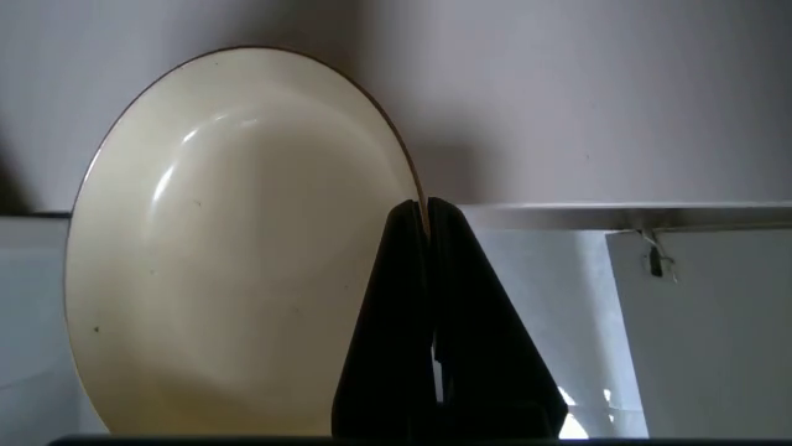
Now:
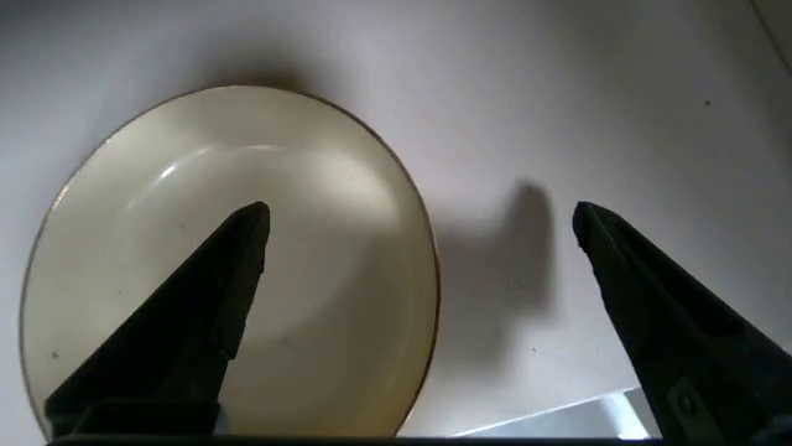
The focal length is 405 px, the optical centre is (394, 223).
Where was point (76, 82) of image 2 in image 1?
out of view
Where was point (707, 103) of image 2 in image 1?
out of view
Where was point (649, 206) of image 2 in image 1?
[731, 77]
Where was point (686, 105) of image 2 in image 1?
out of view
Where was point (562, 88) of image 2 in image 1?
out of view
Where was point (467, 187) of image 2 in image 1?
[574, 25]
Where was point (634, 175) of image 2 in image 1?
[729, 48]
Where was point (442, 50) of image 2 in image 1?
out of view
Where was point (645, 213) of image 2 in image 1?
[724, 83]
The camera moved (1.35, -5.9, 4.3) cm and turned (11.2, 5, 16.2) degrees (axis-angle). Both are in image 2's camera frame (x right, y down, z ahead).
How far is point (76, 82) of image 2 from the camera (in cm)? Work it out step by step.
In image 1: out of view, so can't triangulate
Estimated depth ~ 22.4 cm
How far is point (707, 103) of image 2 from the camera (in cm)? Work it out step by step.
In image 1: out of view, so can't triangulate
Estimated depth ~ 16.5 cm
